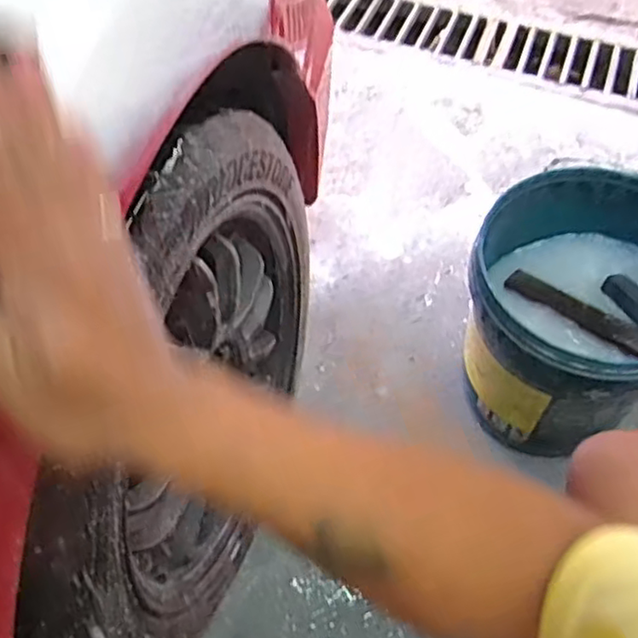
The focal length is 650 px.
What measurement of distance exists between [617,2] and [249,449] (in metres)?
1.80

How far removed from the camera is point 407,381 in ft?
3.41

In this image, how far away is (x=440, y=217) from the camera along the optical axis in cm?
124.9

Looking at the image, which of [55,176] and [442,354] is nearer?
[55,176]

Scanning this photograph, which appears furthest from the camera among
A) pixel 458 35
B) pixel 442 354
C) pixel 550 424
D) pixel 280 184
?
pixel 458 35

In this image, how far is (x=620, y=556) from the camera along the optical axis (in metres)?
0.28

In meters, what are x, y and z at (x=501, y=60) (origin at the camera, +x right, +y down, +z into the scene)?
(0.434, -0.604, 1.553)

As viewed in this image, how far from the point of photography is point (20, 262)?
270 mm

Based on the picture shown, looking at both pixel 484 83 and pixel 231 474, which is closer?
pixel 231 474

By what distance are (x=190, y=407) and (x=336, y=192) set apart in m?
1.03

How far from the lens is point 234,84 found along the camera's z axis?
822mm

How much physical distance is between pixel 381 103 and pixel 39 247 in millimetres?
1266

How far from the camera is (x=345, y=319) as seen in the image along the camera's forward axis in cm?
111.6

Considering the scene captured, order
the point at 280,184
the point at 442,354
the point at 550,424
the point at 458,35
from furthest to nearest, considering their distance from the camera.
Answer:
the point at 458,35
the point at 442,354
the point at 550,424
the point at 280,184

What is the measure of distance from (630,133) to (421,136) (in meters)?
0.44

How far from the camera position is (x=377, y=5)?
5.668ft

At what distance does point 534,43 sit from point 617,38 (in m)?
0.22

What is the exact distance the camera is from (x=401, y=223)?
1249mm

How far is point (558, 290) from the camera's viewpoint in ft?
2.97

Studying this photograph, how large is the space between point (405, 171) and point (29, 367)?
113.7cm

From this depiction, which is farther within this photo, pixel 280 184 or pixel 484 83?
pixel 484 83

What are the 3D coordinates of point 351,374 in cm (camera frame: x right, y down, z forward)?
(5.5, 9.1, 105.7)

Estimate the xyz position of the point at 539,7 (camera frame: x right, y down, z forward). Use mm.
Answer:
(562, -786, 1673)
